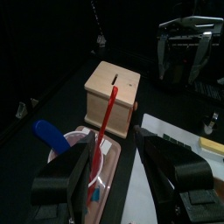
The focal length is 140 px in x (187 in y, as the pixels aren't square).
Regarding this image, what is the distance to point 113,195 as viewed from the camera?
1.066ft

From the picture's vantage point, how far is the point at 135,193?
13.16 inches

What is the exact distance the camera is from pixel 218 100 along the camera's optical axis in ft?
2.075

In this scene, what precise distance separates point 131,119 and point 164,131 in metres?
0.114

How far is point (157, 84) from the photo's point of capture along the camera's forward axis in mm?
650

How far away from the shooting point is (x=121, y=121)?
41.3cm

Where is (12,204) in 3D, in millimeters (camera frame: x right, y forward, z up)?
(-213, 289, -146)

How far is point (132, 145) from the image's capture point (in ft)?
1.368

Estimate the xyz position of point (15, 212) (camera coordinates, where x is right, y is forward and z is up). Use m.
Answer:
(-0.202, 0.282, -0.154)

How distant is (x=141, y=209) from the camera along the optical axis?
1.027 feet

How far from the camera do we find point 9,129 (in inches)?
15.05

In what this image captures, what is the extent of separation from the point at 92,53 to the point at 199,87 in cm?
57.8

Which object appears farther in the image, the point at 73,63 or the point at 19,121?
the point at 73,63

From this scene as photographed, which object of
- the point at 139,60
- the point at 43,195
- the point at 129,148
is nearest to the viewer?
the point at 43,195

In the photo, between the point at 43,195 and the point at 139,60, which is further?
the point at 139,60

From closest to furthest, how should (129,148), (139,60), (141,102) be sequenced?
(129,148)
(141,102)
(139,60)

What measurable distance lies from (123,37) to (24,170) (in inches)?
28.30

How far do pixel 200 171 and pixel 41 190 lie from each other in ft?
0.273

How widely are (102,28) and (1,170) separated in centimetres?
72.9

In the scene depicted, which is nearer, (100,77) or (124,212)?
(124,212)

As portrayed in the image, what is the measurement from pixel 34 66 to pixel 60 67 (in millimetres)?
135

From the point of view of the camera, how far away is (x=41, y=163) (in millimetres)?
350

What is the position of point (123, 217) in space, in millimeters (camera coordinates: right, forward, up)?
(23, 300, -172)
